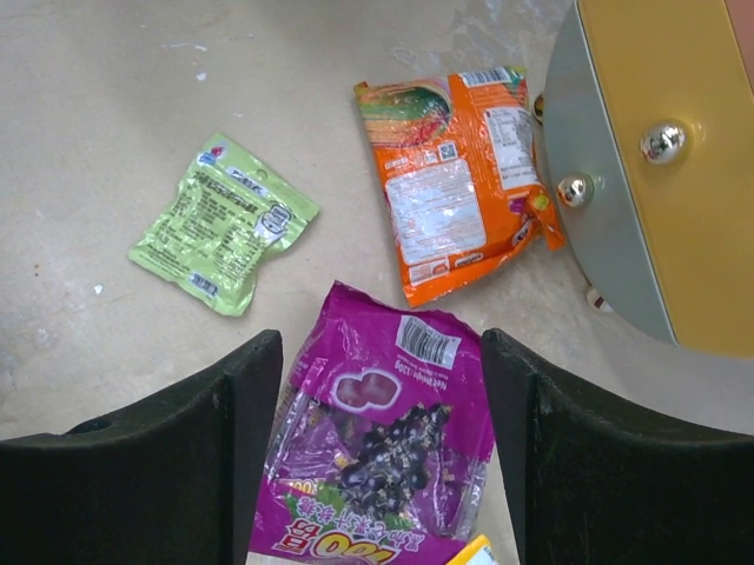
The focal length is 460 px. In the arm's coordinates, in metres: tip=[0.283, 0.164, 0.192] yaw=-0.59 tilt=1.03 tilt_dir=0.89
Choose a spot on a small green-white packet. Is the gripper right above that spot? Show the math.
Small green-white packet: at (224, 224)
Spot straight below the gripper: (351, 342)
Offset right in the image ~ -0.081 m
Offset up in the image ~ 0.079 m
Image right, in the arm's axes = (cos(yaw), sin(yaw)) = (cos(-0.59), sin(-0.59)) = (0.831, -0.556)
Image up, in the arm's axes = (-sin(yaw), cos(yaw)) = (0.556, 0.831)
Move = offset right * image right + offset up * image up = -0.081 * (0.831, -0.556) + 0.079 * (0.556, 0.831) = (-0.023, 0.111) m
Target = tip + move = (0.283, 0.164) + (-0.023, 0.111) = (0.260, 0.275) m
Distance to move = sqrt((-0.023)**2 + 0.111**2) = 0.113 m
Lined up (within 0.02 m)? 0.113 >= 0.02, so no
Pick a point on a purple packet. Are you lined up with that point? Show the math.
Purple packet: at (383, 447)
Spot straight below the gripper: (351, 342)
Offset right in the image ~ 0.020 m
Offset up in the image ~ -0.060 m
Image right, in the arm's axes = (cos(yaw), sin(yaw)) = (cos(-0.59), sin(-0.59)) = (0.831, -0.556)
Image up, in the arm's axes = (-sin(yaw), cos(yaw)) = (0.556, 0.831)
Move = offset right * image right + offset up * image up = 0.020 * (0.831, -0.556) + (-0.060) * (0.556, 0.831) = (-0.017, -0.061) m
Target = tip + move = (0.283, 0.164) + (-0.017, -0.061) = (0.266, 0.103) m
Distance to move = sqrt((-0.017)**2 + (-0.061)**2) = 0.063 m
Lined up (within 0.02 m)? 0.063 >= 0.02, so no
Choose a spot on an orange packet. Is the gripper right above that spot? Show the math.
Orange packet: at (460, 177)
Spot straight below the gripper: (351, 342)
Offset right in the image ~ 0.077 m
Offset up in the image ~ 0.114 m
Image right, in the arm's axes = (cos(yaw), sin(yaw)) = (cos(-0.59), sin(-0.59)) = (0.831, -0.556)
Image up, in the arm's axes = (-sin(yaw), cos(yaw)) = (0.556, 0.831)
Move = offset right * image right + offset up * image up = 0.077 * (0.831, -0.556) + 0.114 * (0.556, 0.831) = (0.127, 0.052) m
Target = tip + move = (0.283, 0.164) + (0.127, 0.052) = (0.410, 0.216) m
Distance to move = sqrt(0.127**2 + 0.052**2) = 0.137 m
Lined up (within 0.02 m)? 0.137 >= 0.02, so no
